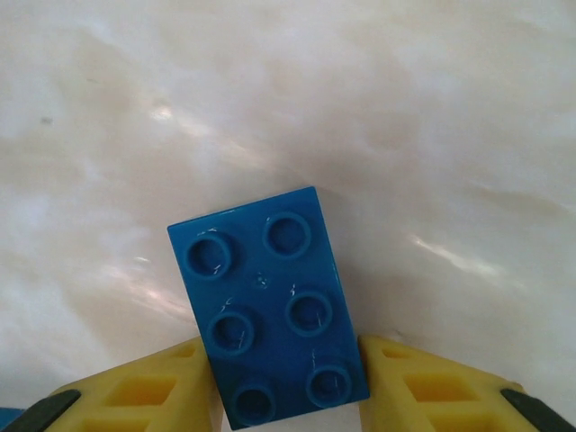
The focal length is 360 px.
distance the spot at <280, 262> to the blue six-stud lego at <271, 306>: 1.0 centimeters.
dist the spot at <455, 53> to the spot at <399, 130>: 2.2 centimeters.
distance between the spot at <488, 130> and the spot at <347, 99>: 3.5 centimeters.
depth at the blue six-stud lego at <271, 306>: 7.5 centimeters.
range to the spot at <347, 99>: 8.8 centimeters.
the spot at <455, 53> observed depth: 8.4 centimeters.
